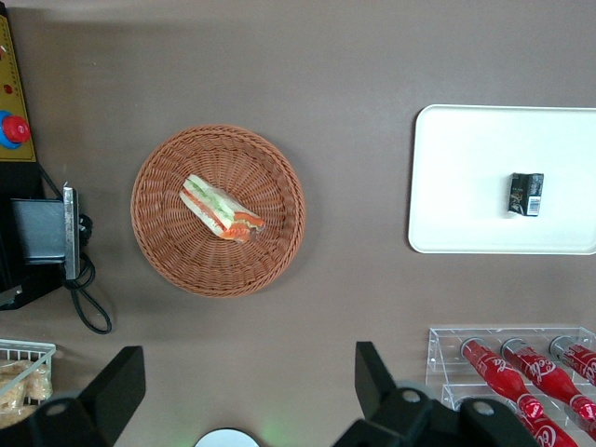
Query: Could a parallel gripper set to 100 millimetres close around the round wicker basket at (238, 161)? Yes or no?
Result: no
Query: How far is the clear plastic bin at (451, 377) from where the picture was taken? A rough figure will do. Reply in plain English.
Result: Measured from the camera, the clear plastic bin at (451, 377) is 718 millimetres away.
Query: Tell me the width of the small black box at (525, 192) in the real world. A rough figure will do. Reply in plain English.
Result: The small black box at (525, 192) is approximately 51 millimetres in width.
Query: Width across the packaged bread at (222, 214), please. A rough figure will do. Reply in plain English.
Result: A grasp on the packaged bread at (222, 214) requires a jaw opening of about 61 millimetres.
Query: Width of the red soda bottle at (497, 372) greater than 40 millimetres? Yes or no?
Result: yes
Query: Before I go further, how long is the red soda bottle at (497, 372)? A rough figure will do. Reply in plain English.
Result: The physical length of the red soda bottle at (497, 372) comes to roughly 175 millimetres.
